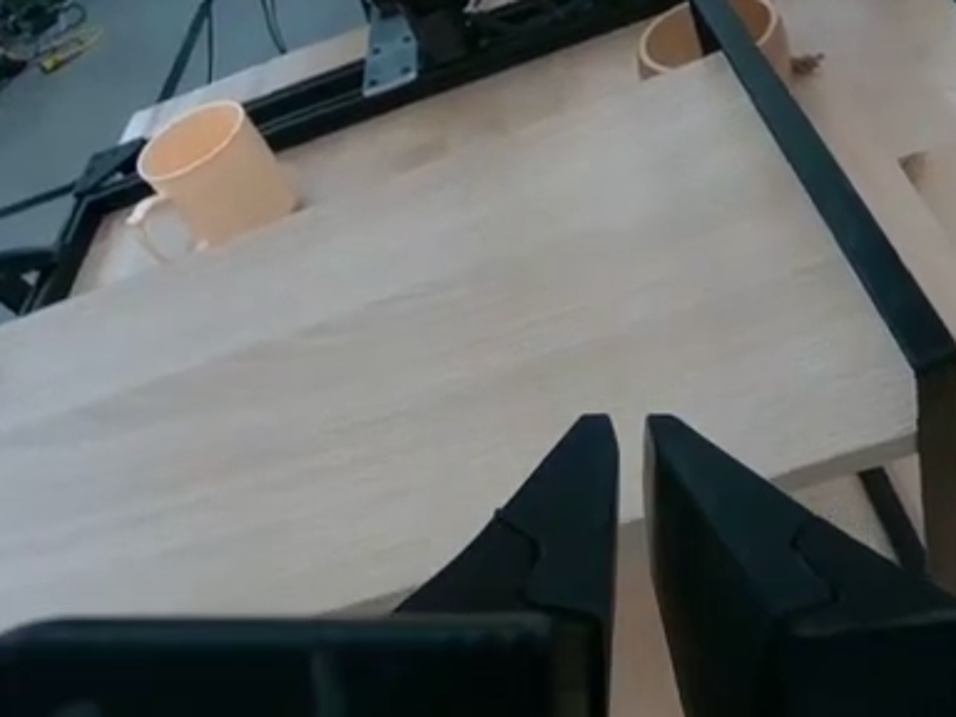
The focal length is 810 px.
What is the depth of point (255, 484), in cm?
26.8
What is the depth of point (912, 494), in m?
0.34
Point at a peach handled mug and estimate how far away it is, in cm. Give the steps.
Position in the image: (210, 170)
Endpoints: (128, 218), (267, 149)
Size in pixels = √((267 - 128)² + (218 - 149)²) = 155 px
Real size ≈ 10.9 cm
Distance = focal length · real size / size in pixels = 810 · 10.9 / 155 = 57.0 cm
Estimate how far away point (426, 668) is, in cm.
3.5
